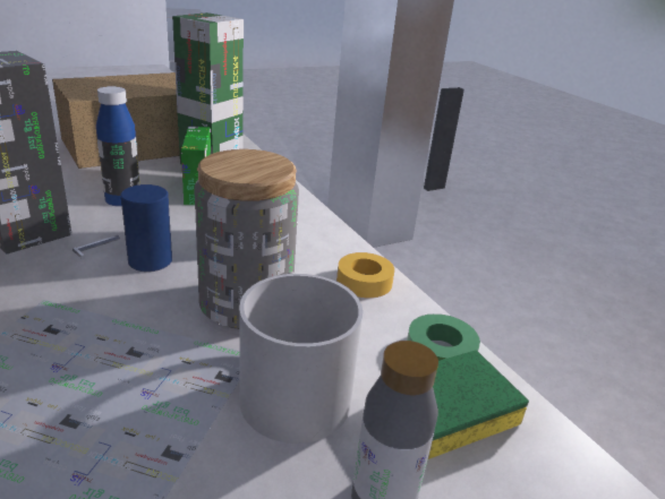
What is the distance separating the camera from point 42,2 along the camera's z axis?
1184 millimetres

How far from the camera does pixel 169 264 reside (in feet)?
1.93

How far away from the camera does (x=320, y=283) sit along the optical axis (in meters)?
0.43

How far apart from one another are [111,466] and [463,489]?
234 mm

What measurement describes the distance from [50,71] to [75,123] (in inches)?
22.84

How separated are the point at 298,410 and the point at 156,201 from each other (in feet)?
0.87

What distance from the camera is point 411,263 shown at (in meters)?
2.38

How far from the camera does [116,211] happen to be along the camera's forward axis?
0.68 m

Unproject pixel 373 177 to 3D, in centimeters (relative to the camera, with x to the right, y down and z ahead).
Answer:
(16.4, -29.3, 228.7)

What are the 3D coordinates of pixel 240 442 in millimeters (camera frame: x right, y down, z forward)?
(-65, 136, 397)

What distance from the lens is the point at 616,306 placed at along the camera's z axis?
2221mm

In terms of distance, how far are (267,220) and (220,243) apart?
4.5cm

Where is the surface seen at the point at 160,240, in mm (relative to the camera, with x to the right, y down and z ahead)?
(-172, -9, 563)

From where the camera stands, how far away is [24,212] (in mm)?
576

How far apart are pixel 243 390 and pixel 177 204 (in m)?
0.37

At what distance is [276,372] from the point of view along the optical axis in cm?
37.1

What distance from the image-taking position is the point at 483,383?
0.43 m

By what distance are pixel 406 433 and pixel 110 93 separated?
51.5cm
